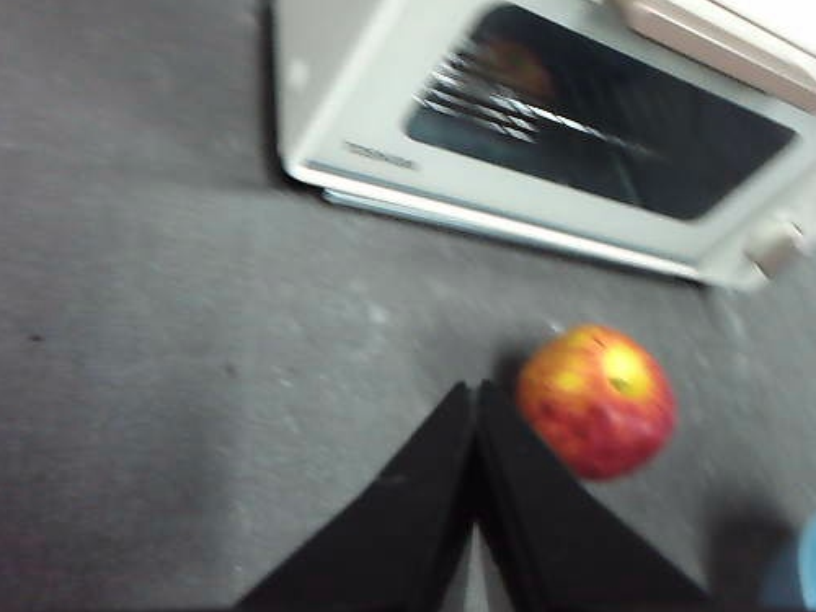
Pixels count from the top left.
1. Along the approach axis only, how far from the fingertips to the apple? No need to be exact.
19 centimetres
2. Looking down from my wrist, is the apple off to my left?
no
